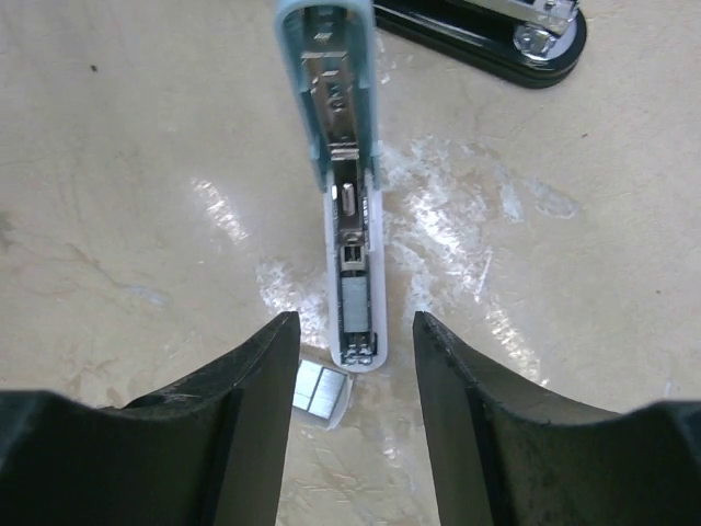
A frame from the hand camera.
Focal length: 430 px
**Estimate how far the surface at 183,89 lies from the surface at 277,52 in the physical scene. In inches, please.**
2.1

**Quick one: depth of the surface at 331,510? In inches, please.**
9.5

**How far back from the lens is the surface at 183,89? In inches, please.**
9.0

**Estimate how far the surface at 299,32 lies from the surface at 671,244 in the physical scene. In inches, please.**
8.3

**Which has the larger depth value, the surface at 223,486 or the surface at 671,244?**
surface at 671,244

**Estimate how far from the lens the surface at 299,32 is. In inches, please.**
4.8

